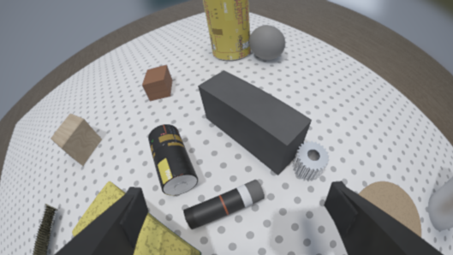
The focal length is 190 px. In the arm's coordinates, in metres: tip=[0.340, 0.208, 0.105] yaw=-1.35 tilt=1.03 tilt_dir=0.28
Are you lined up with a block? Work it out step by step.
Block: at (254, 119)
Spot straight below the gripper: (242, 223)
Offset right in the image ≈ 0.016 m
Offset up in the image ≈ 0.068 m
Image right, in the arm's axes = (cos(yaw), sin(yaw)) = (cos(-1.35), sin(-1.35)) = (0.219, -0.976)
Image up, in the arm's axes = (-sin(yaw), cos(yaw)) = (0.976, 0.219)
Move = offset right · image right + offset up · image up = 0.016 · (0.219, -0.976) + 0.068 · (0.976, 0.219) = (0.070, -0.001) m
Goal = tip + move = (0.340, 0.208) + (0.070, -0.001) = (0.410, 0.207) m
Distance to move = √(0.070² + (-0.001)²) = 0.070 m
Lined up (within 0.02 m)? 0.070 ≥ 0.02, so no
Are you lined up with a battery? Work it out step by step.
Battery: at (223, 204)
Spot straight below the gripper: (242, 223)
Offset right in the image ≈ -0.013 m
Offset up in the image ≈ 0.012 m
Image right, in the arm's axes = (cos(yaw), sin(yaw)) = (cos(-1.35), sin(-1.35)) = (0.219, -0.976)
Image up, in the arm's axes = (-sin(yaw), cos(yaw)) = (0.976, 0.219)
Move = offset right · image right + offset up · image up = -0.013 · (0.219, -0.976) + 0.012 · (0.976, 0.219) = (0.009, 0.015) m
Goal = tip + move = (0.340, 0.208) + (0.009, 0.015) = (0.349, 0.223) m
Distance to move = √(0.009² + 0.015²) = 0.017 m
Lined up (within 0.02 m)? 0.017 < 0.02, so yes
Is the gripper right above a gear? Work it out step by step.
Gear: at (307, 166)
Spot straight below the gripper: (242, 223)
Offset right in the image ≈ 0.057 m
Offset up in the image ≈ 0.036 m
Image right, in the arm's axes = (cos(yaw), sin(yaw)) = (cos(-1.35), sin(-1.35)) = (0.219, -0.976)
Image up, in the arm's axes = (-sin(yaw), cos(yaw)) = (0.976, 0.219)
Move = offset right · image right + offset up · image up = 0.057 · (0.219, -0.976) + 0.036 · (0.976, 0.219) = (0.048, -0.048) m
Goal = tip + move = (0.340, 0.208) + (0.048, -0.048) = (0.388, 0.160) m
Distance to move = √(0.048² + (-0.048)²) = 0.068 m
Lined up (within 0.02 m)? 0.068 ≥ 0.02, so no
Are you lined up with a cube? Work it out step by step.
Cube: at (76, 139)
Spot straight below the gripper: (242, 223)
Offset right in the image ≈ -0.188 m
Offset up in the image ≈ 0.086 m
Image right, in the arm's axes = (cos(yaw), sin(yaw)) = (cos(-1.35), sin(-1.35)) = (0.219, -0.976)
Image up, in the arm's axes = (-sin(yaw), cos(yaw)) = (0.976, 0.219)
Move = offset right · image right + offset up · image up = -0.188 · (0.219, -0.976) + 0.086 · (0.976, 0.219) = (0.043, 0.202) m
Goal = tip + move = (0.340, 0.208) + (0.043, 0.202) = (0.383, 0.410) m
Distance to move = √(0.043² + 0.202²) = 0.207 m
Lined up (within 0.02 m)? 0.207 ≥ 0.02, so no
